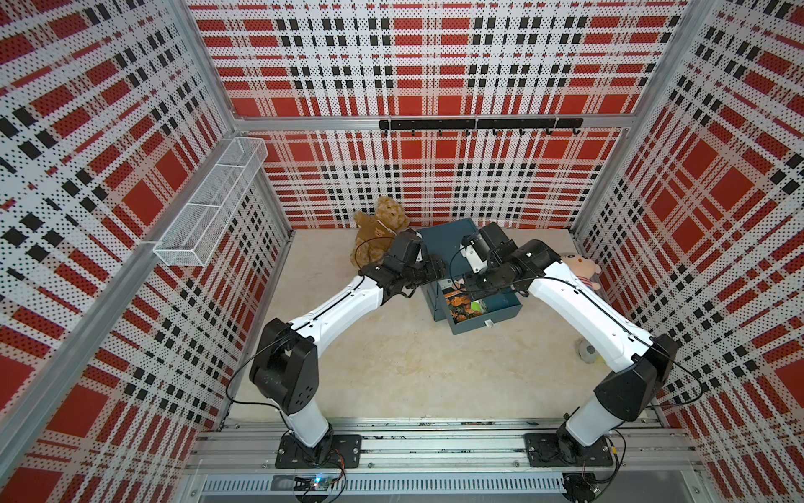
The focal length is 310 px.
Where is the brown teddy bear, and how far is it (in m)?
(377, 232), 1.120 m
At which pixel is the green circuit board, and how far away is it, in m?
(301, 484), 0.731 m
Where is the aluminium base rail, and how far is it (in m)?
(406, 442), 0.775 m
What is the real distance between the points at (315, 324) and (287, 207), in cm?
85.4
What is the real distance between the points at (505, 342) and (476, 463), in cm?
33.3
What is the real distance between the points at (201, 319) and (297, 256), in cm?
41.8
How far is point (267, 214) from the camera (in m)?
1.152
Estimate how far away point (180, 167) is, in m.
0.737
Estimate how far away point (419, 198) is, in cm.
118.6
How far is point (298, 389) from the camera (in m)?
0.449
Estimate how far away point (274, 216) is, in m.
1.164
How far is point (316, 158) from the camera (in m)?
1.037
